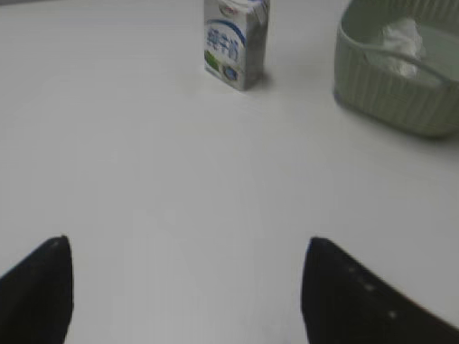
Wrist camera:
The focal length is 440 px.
L/R offset to the basket at pixel 392,103 from the tips? Round it.
right: 0.21 m

Would the gripper still be short of the basket at pixel 392,103 after advancing 0.17 m in the direction it points?
yes

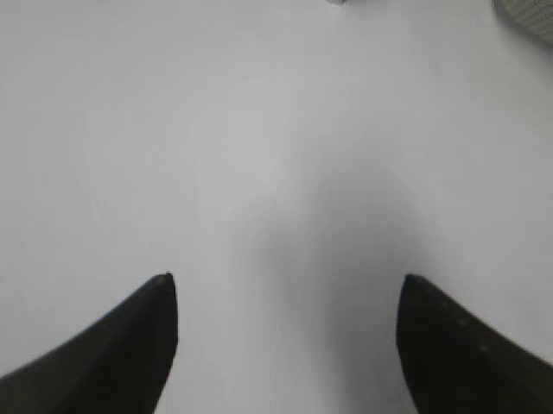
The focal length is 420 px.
L/R offset to the basket at pixel 529,13 from the tips? Round it.
right: 0.15 m

Would the gripper still be short of the basket at pixel 529,13 after advancing 0.4 m in the direction it points?
no

